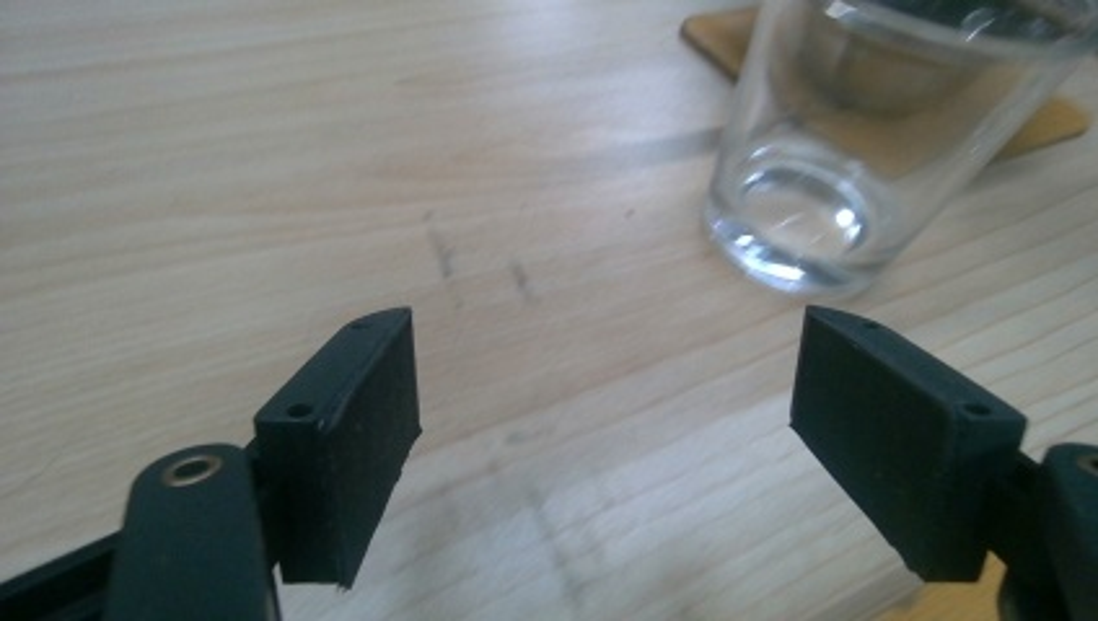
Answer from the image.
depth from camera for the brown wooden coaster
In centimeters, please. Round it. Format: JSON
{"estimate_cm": 27}

